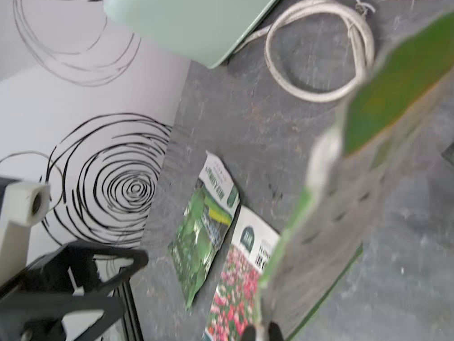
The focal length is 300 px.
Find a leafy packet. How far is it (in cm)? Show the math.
Position in the image: (211, 209)
Opposite edges: (179, 283), (226, 170)
Size in pixels = sqrt((226 - 179)^2 + (283 - 170)^2) = 122 px
Actual size ≈ 17.3 cm
Depth = focal length * actual size / size in pixels = 300 * 17.3 / 122 = 42.5 cm
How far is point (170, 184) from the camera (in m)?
0.55
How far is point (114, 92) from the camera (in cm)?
58.5
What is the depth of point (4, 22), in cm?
47.6
